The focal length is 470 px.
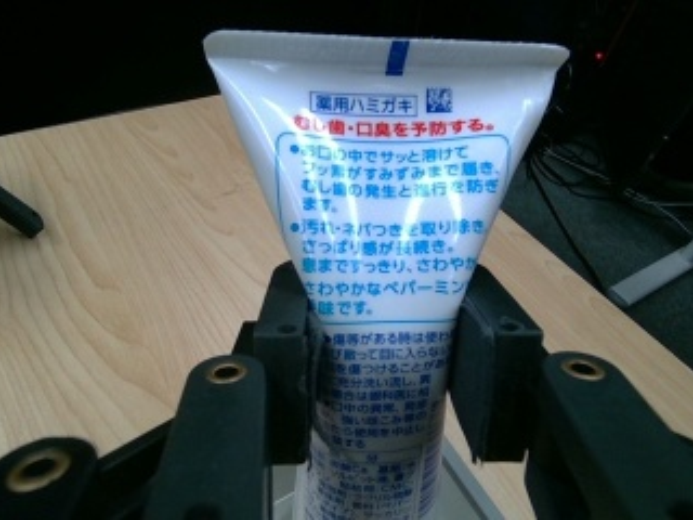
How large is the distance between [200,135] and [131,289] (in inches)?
7.82

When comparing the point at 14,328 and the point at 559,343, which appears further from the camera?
the point at 559,343

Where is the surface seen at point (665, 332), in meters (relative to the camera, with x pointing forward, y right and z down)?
(1.299, 0.878, 0.199)

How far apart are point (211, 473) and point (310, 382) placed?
0.03 meters

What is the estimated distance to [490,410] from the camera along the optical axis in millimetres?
75

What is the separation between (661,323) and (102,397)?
1.46 m

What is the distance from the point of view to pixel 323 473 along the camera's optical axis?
0.09 meters

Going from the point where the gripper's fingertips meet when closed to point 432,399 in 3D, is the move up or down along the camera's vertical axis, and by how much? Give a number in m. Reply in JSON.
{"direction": "down", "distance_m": 0.020}

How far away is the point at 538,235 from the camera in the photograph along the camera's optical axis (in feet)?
4.87

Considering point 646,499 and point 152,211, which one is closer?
point 646,499

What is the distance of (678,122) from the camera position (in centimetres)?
155.8

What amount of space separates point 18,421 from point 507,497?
0.942 feet

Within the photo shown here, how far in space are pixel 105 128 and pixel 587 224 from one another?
1506mm

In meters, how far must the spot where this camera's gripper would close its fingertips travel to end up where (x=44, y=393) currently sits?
0.26

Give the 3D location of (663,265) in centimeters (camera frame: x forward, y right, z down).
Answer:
(144.0, 96.6, 1.6)

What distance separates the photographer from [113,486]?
0.06 meters

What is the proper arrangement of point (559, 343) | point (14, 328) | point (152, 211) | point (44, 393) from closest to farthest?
point (44, 393), point (14, 328), point (559, 343), point (152, 211)

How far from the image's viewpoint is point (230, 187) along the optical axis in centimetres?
42.6

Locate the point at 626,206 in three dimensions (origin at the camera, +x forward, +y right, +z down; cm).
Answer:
(165.3, 98.1, -18.6)

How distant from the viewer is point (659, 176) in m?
1.79

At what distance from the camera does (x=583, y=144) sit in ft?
6.01

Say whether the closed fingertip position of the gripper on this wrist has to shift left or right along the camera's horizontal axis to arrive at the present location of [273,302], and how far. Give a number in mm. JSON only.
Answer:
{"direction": "left", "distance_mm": 20}

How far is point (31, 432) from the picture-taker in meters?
0.26

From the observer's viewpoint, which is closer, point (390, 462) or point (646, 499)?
point (646, 499)

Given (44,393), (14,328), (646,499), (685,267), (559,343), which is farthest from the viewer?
(685,267)

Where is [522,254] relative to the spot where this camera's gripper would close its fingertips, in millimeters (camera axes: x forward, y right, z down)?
(316, 153, -11)

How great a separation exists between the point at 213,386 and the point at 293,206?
31mm
